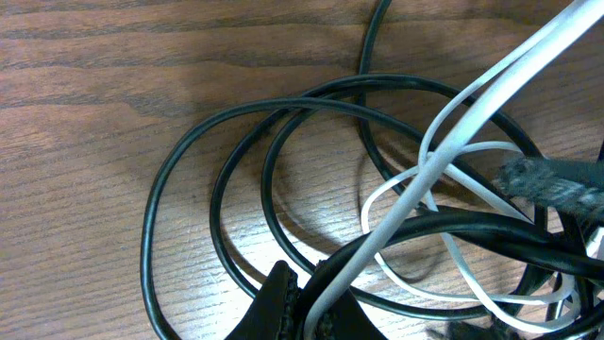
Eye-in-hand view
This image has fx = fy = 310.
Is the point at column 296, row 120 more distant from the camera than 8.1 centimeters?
Yes
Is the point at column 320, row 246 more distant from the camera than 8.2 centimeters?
Yes
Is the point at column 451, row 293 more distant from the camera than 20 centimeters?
No
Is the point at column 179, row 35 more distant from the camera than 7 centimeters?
Yes
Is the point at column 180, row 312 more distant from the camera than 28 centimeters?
No
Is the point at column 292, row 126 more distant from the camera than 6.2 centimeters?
Yes
